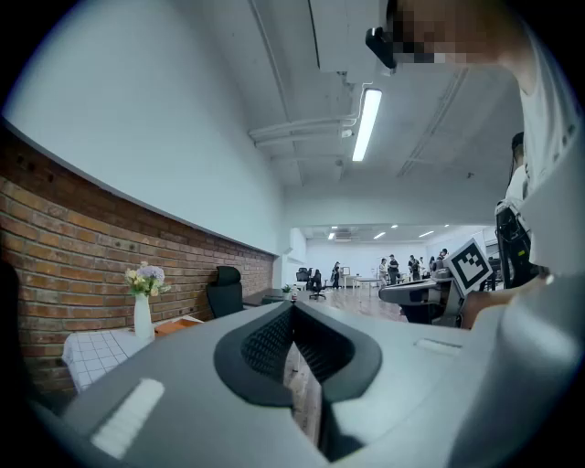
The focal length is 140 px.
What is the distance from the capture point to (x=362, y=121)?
128.1 centimetres

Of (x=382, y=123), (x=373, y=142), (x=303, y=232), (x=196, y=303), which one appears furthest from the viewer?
(x=303, y=232)

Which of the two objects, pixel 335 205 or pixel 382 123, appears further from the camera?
pixel 335 205

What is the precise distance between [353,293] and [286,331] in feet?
20.634

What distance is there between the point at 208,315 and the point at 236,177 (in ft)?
4.477

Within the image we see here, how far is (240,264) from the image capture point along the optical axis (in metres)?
1.644

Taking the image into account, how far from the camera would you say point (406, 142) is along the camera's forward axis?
5.691ft

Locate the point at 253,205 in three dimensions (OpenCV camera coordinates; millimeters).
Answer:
(-496, -373, 1741)

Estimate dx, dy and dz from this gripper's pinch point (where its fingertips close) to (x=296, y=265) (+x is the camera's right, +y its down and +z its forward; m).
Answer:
(0.185, 1.208, 5.270)

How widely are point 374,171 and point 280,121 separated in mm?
2394

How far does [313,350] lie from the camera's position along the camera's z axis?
76mm

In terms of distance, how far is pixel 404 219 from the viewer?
2.619 metres

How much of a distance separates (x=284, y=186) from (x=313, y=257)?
3785 millimetres

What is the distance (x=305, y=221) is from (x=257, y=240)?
145.2 centimetres

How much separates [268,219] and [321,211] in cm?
130.6

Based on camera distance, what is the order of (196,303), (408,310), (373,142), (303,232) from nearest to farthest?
1. (408,310)
2. (196,303)
3. (373,142)
4. (303,232)

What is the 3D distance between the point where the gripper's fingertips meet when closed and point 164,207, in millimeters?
883

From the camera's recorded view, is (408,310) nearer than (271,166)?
Yes

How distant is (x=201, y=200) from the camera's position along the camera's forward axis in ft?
2.897

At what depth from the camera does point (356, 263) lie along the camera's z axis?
5.831 metres

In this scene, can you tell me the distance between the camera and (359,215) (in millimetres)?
2827

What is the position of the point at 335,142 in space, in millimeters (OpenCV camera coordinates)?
(688, -1461, 1907)

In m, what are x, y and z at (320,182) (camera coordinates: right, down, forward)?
(0.686, -1.236, 3.155)

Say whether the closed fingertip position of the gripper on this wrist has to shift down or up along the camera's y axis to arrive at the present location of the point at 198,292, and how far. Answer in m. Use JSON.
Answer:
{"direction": "down", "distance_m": 0.434}

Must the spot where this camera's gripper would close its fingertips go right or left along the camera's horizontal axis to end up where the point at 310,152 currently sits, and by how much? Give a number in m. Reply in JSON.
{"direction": "right", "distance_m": 0.316}

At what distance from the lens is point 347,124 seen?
1295 mm

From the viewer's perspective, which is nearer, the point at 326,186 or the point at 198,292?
the point at 198,292
